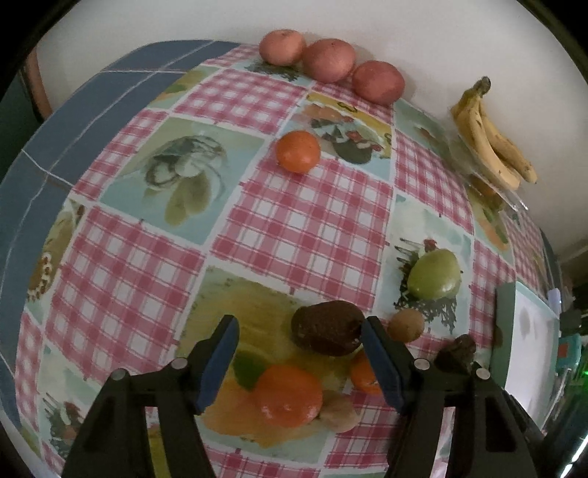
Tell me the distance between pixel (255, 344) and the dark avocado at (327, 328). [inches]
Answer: 1.8 inches
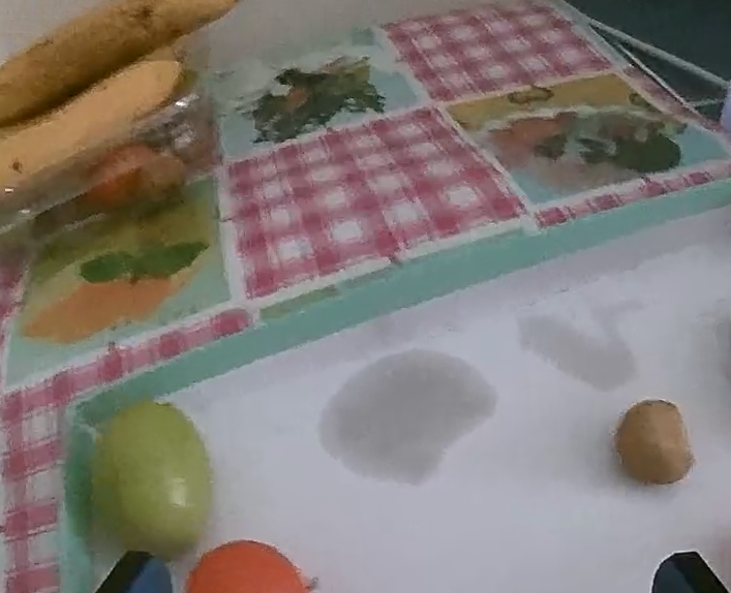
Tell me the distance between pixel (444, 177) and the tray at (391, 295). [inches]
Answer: 3.7 inches
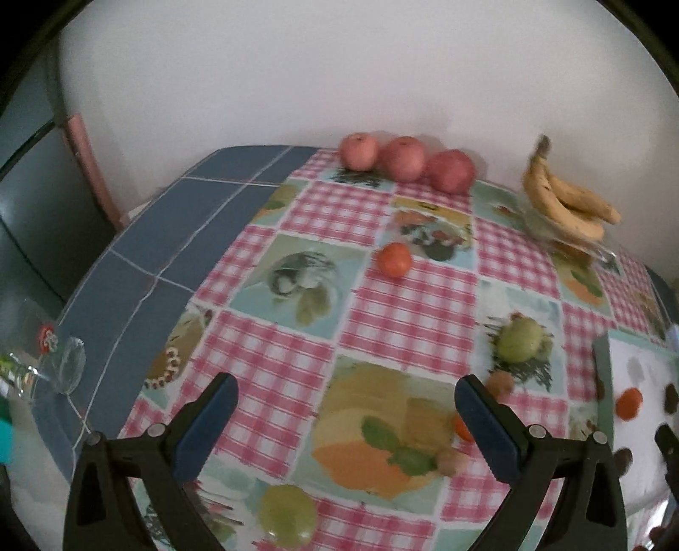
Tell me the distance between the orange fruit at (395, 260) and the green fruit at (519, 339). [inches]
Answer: 5.5 inches
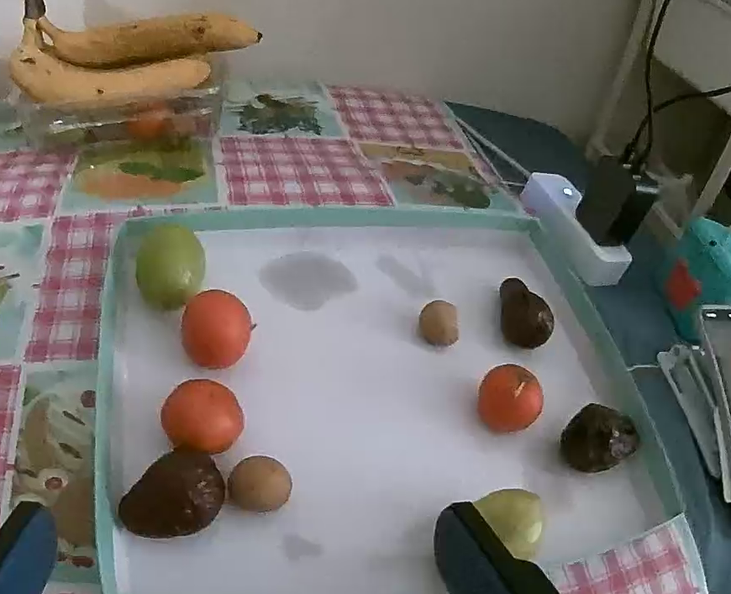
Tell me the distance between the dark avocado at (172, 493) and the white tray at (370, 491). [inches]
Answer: 3.7 inches
